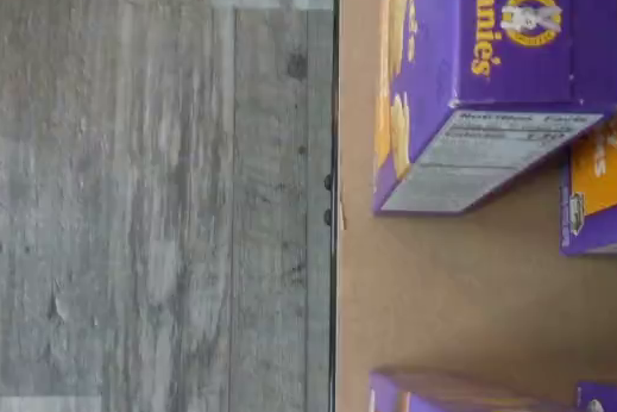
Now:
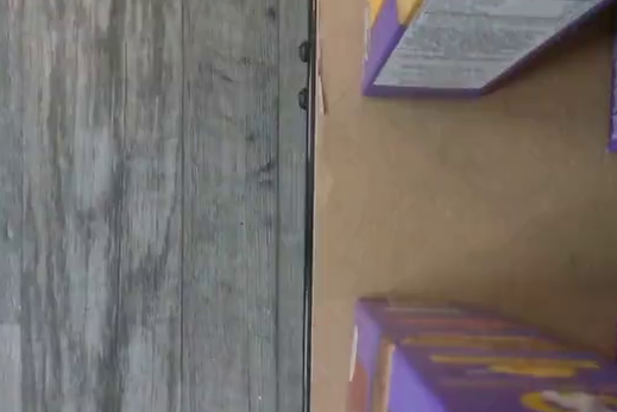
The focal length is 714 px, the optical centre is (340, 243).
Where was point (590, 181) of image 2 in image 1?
[547, 278]
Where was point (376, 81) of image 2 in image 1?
[383, 206]
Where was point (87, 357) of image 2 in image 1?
out of view
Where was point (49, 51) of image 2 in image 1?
[131, 182]
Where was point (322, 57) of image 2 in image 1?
[342, 189]
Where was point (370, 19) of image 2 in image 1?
[378, 164]
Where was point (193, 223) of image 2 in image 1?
[239, 313]
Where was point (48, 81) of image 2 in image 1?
[130, 205]
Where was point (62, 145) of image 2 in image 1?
[139, 254]
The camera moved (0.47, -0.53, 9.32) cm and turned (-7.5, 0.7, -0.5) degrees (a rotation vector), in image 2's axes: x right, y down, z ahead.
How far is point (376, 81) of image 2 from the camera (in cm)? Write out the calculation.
In image 1: (383, 206)
Lens distortion: small
Corrected for the turn = (383, 206) rotated by (7.5, -0.7, 0.5) degrees = (376, 112)
Disparity in y = 112 − 81 = 31 px
Pixels from centre = 112 − 243 = -131 px
Depth = (focal length × move down − pixels from centre × move ahead) ÷ disparity = (714 × (-0.53) − (-131) × 9.32) ÷ 31 = (-378.42 − (-1220.92)) ÷ 31 = 842.5 ÷ 31 = 27.2 cm
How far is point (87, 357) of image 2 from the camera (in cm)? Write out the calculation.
In image 1: out of view, so can't triangulate
Depth ≈ 35.3 cm
